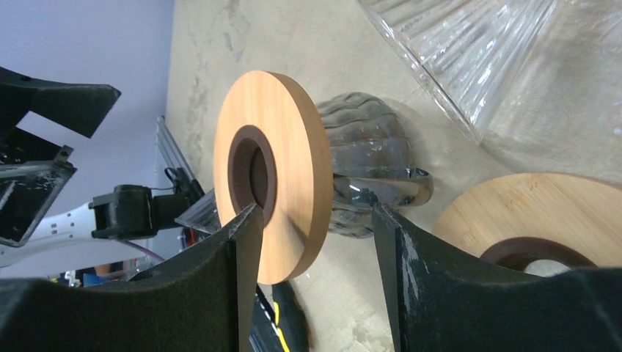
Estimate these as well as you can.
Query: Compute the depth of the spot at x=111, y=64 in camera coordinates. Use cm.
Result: 64.3 cm
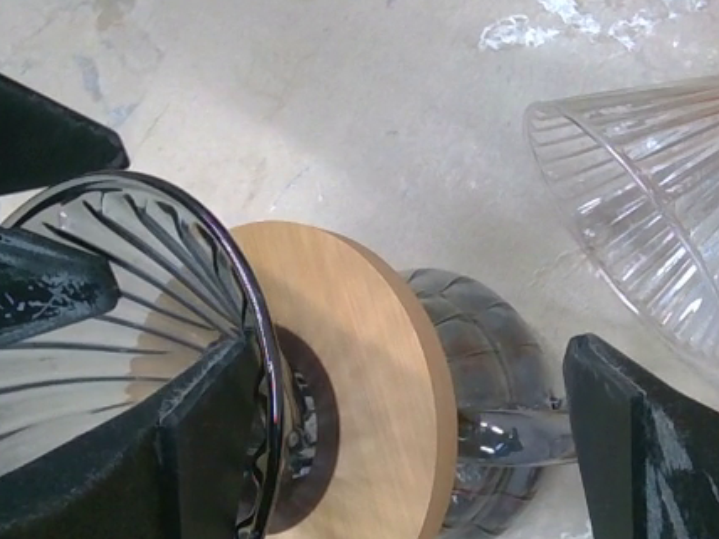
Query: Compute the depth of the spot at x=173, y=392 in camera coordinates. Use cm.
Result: 12.3 cm
